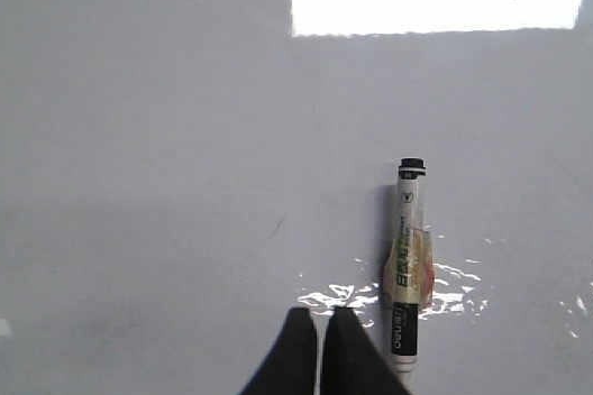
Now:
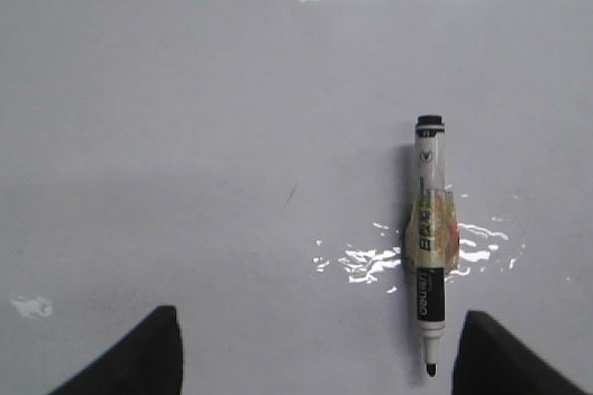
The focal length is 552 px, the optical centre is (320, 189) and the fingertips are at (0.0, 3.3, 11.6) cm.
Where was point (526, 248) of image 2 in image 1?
[496, 290]
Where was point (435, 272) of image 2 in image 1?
[410, 307]
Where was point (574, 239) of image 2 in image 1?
[541, 284]
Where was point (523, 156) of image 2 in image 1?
[497, 203]
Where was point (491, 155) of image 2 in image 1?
[467, 199]
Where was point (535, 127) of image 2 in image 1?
[509, 176]
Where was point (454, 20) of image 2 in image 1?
[439, 67]
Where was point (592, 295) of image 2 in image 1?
[555, 339]
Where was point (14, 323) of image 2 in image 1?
[3, 342]
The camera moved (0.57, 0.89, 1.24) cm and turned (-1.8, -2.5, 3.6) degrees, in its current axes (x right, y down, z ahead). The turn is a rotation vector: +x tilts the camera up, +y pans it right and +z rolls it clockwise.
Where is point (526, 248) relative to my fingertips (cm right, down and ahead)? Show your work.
Match in image 1: (496, 290)
Lens distortion: small
Without the rotation = (496, 290) rotated by (1.8, 2.5, -3.6) degrees = (528, 261)
Shift in y = 261 − 248 = 13 px
Pixels from centre = 261 − 189 = 72 px
Depth = (focal length × move down − pixels from centre × move ahead) ÷ shift = (552 × 0.89 − 72 × 1.24) ÷ 13 = (491.28 − 89.28) ÷ 13 = 402 ÷ 13 = 30.9 cm
Right of the camera = (x − centre x) × depth ÷ focal length = (526 − 320) × 30.9 ÷ 552 = 11.5 cm
Down from the camera = (y − centre y) × depth ÷ focal length = (248 − 189) × 30.9 ÷ 552 = 3.3 cm
Offset = (right, down, depth) − fingertips = (11.5, 3.3, 30.9) − (0.0, 3.3, 11.6) = (11.5, 0.0, 19.3) cm
Is that point where the fingertips would close? no
